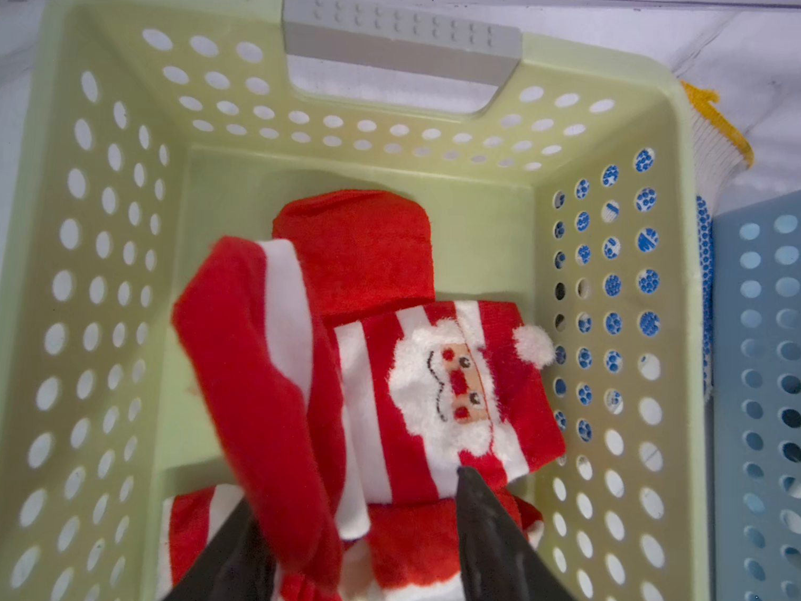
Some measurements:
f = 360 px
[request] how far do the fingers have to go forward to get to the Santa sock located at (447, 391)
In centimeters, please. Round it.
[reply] Roughly 6 cm.
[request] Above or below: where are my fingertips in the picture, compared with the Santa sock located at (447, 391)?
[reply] Below.
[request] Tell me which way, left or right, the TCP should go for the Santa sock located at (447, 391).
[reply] Right.
